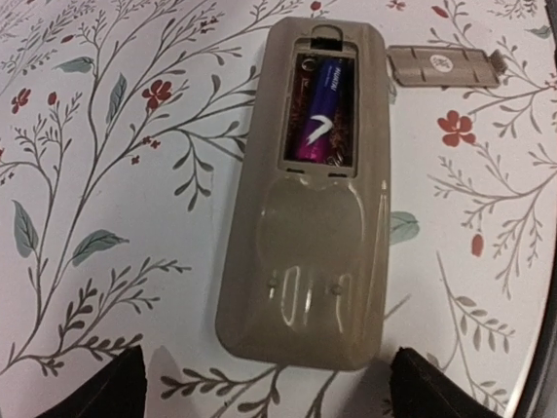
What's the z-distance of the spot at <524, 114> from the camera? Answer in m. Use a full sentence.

The camera depth at the spot at <524, 114> is 0.125 metres.

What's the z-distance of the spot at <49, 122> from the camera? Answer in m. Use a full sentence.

The camera depth at the spot at <49, 122> is 0.138 metres.

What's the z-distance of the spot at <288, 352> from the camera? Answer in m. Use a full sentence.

The camera depth at the spot at <288, 352> is 0.085 metres.

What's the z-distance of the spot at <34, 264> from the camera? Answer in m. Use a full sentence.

The camera depth at the spot at <34, 264> is 0.115 metres.

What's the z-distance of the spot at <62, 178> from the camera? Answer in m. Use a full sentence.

The camera depth at the spot at <62, 178> is 0.127 metres.

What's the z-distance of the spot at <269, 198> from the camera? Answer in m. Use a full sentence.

The camera depth at the spot at <269, 198> is 0.095 metres.

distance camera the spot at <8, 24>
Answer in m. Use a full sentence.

In camera coordinates, the spot at <8, 24> has a depth of 0.177 metres.

